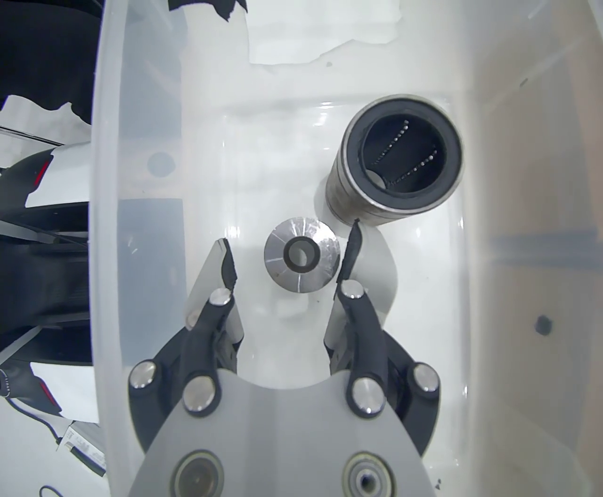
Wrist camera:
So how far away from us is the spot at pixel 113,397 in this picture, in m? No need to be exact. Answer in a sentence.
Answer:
The estimated depth of the spot at pixel 113,397 from the camera is 0.07 m.
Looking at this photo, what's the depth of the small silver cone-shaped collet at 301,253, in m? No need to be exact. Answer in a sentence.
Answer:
In this image, the depth of the small silver cone-shaped collet at 301,253 is roughly 0.11 m.
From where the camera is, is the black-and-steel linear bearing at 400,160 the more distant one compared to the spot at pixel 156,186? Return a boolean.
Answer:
True
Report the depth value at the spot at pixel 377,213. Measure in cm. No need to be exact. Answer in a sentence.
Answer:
Relative to the camera, the spot at pixel 377,213 sits at a depth of 10 cm.
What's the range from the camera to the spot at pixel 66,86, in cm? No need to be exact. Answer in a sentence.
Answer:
The camera is separated from the spot at pixel 66,86 by 32 cm.
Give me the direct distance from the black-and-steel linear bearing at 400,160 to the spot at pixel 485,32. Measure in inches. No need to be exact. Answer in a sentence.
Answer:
The actual distance between the black-and-steel linear bearing at 400,160 and the spot at pixel 485,32 is close to 3 in.
